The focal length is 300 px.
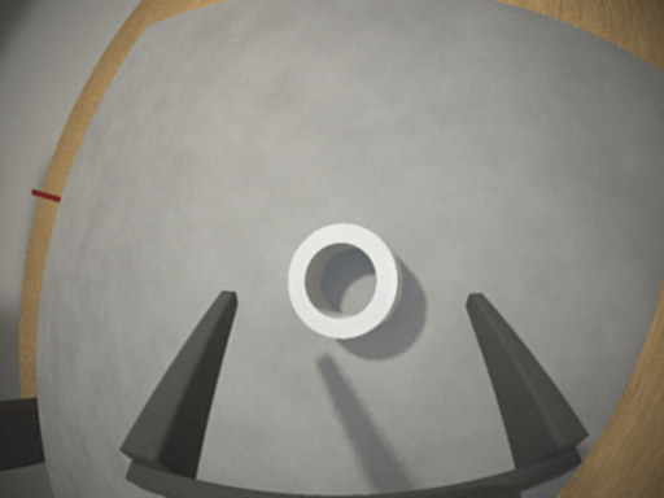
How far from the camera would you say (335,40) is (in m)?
0.166

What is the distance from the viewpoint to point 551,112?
0.373ft

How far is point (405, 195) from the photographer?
0.137 metres

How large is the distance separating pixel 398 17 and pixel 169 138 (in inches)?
7.82

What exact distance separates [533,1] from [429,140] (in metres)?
1.545

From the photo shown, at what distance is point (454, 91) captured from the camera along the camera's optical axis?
0.440 feet

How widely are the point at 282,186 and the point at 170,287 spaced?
0.106 metres

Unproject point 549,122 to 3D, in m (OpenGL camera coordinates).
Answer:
(0.110, 0.064, -0.114)

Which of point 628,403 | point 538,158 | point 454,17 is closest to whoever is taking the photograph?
point 538,158

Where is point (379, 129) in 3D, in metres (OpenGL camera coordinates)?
(0.025, 0.063, -0.146)

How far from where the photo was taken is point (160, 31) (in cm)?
27.7

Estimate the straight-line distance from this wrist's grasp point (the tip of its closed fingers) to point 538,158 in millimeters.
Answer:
110

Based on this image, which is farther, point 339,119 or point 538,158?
point 339,119

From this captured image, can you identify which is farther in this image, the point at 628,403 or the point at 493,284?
the point at 628,403

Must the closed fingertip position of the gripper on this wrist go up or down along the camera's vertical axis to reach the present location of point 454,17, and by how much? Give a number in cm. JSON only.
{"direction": "up", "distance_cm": 16.8}

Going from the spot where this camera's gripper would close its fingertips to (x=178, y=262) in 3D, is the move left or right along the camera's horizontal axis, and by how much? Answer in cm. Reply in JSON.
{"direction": "left", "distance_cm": 11.4}

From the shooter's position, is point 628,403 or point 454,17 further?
point 628,403

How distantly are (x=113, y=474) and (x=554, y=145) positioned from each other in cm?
47.4

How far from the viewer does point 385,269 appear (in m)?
0.116

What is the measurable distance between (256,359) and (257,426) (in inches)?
1.62

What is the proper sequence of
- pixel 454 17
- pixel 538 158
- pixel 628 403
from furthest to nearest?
pixel 628 403 → pixel 454 17 → pixel 538 158

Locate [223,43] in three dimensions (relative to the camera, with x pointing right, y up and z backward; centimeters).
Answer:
(-9.7, 18.4, -21.1)

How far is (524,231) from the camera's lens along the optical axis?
11.5 centimetres

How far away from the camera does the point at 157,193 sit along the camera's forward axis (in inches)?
8.07

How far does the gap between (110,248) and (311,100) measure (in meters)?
0.220

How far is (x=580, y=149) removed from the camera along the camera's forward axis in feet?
0.350

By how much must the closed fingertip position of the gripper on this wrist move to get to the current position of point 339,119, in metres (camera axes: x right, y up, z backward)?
(-0.005, 0.092, -0.042)
